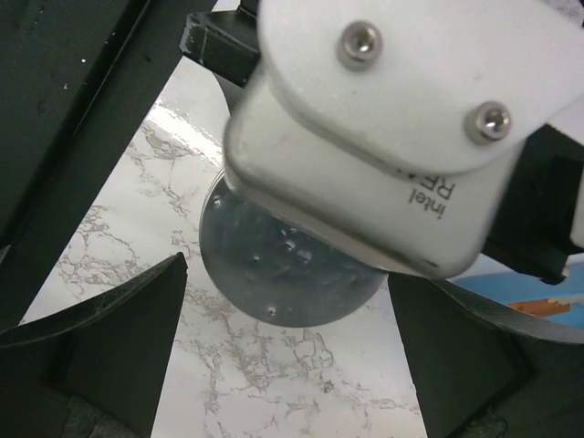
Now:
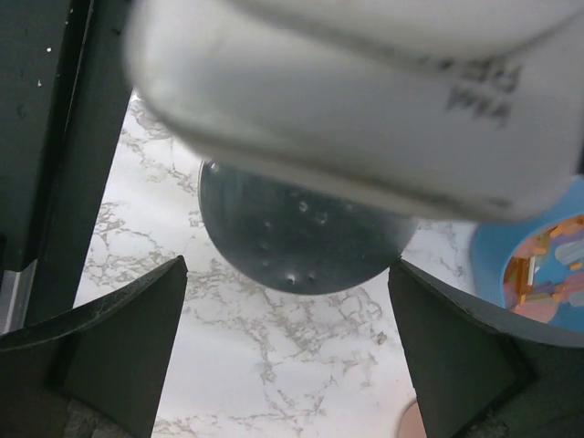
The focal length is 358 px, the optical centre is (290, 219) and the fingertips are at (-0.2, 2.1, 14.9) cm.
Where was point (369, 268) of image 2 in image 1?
[340, 310]
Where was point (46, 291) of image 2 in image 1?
[11, 278]
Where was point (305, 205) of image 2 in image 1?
[292, 244]
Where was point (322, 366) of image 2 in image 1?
[266, 405]
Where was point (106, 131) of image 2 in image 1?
[113, 141]
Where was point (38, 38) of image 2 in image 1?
[77, 49]
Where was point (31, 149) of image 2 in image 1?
[39, 141]
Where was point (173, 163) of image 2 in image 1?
[170, 183]
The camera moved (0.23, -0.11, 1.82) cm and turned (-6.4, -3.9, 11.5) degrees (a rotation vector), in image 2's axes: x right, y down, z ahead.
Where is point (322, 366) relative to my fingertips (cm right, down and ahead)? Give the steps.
Match in image 1: (266, 405)
Lens distortion: small
Without the rotation = (266, 405) rotated by (6.4, 3.9, -11.5) degrees = (323, 356)
Shift in y = 356 - 366 = -10 px
Pixels from centre = 356 - 219 = 137 px
Depth = (focal length * move down - pixels from centre * move ahead) / shift = (358 * (-0.11) - 137 * 1.82) / (-10) = (-39.38 - 249.34) / (-10) = -288.72 / (-10) = 28.9 cm
Right of the camera = (x - centre x) * depth / focal length = (322 - 290) * 28.9 / 358 = 2.6 cm
Down from the camera = (y - centre y) * depth / focal length = (366 - 219) * 28.9 / 358 = 11.9 cm
Offset = (right, down, depth) - fingertips = (2.6, 11.9, 28.9) - (-0.2, 2.1, 14.9) = (2.8, 9.8, 14.0) cm
Would closing now pinch that exact spot? no
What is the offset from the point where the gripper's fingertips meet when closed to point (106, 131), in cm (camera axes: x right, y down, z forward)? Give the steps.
Match in image 1: (113, 141)
Lens distortion: small
Without the rotation = (113, 141) rotated by (6.4, 3.9, -11.5) degrees = (123, 136)
Shift in x = 123 - 106 = 17 px
Pixels from centre = 123 - 290 = -167 px
Depth = (focal length * move right - pixels from centre * move ahead) / shift = (358 * 0.23 - (-167) * 1.82) / 17 = (82.34 - (-303.94)) / 17 = 386.28 / 17 = 22.7 cm
Right of the camera = (x - centre x) * depth / focal length = (106 - 290) * 22.7 / 358 = -11.7 cm
Down from the camera = (y - centre y) * depth / focal length = (131 - 219) * 22.7 / 358 = -5.6 cm
Offset = (right, down, depth) - fingertips = (-11.7, -5.6, 22.7) - (-0.2, 2.1, 14.9) = (-11.5, -7.7, 7.8) cm
Would closing now pinch that exact spot? no
